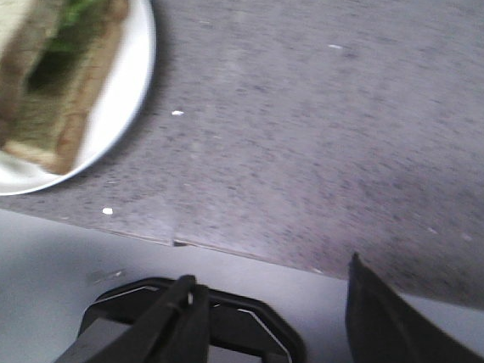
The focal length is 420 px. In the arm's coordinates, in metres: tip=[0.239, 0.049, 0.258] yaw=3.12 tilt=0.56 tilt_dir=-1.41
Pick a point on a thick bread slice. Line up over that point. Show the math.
Thick bread slice: at (47, 132)
Where the gripper would land: (303, 283)
Offset right in the image ~ -0.157 m
Offset up in the image ~ 0.099 m
Image right, in the arm's axes = (cos(yaw), sin(yaw)) = (cos(3.12), sin(3.12)) = (-1.000, 0.022)
Image up, in the arm's axes = (-sin(yaw), cos(yaw)) = (-0.022, -1.000)
Move = offset right * image right + offset up * image up = -0.157 * (-1.000, 0.022) + 0.099 * (-0.022, -1.000) = (0.155, -0.102) m
New position = tip + move = (0.239, 0.049) + (0.155, -0.102) = (0.394, -0.053) m
Length of the move = sqrt(0.155**2 + (-0.102)**2) = 0.186 m
Lined up before moving (within 0.02 m)? 0.186 >= 0.02, so no
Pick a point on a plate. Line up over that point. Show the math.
Plate: at (113, 113)
Where the gripper would land: (303, 283)
Offset right in the image ~ -0.120 m
Offset up in the image ~ 0.113 m
Image right, in the arm's axes = (cos(yaw), sin(yaw)) = (cos(3.12), sin(3.12)) = (-1.000, 0.022)
Image up, in the arm's axes = (-sin(yaw), cos(yaw)) = (-0.022, -1.000)
Move = offset right * image right + offset up * image up = -0.120 * (-1.000, 0.022) + 0.113 * (-0.022, -1.000) = (0.118, -0.116) m
New position = tip + move = (0.239, 0.049) + (0.118, -0.116) = (0.357, -0.067) m
Length of the move = sqrt(0.118**2 + (-0.116)**2) = 0.165 m
Lined up before moving (within 0.02 m)? 0.165 >= 0.02, so no
